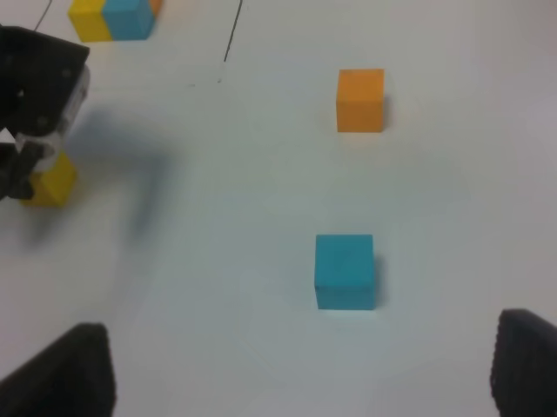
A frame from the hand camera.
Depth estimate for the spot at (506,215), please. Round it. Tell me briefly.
42 centimeters.
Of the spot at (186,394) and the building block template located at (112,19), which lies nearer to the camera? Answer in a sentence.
The nearer one is the spot at (186,394).
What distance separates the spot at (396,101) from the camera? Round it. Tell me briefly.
About 51 centimeters from the camera.
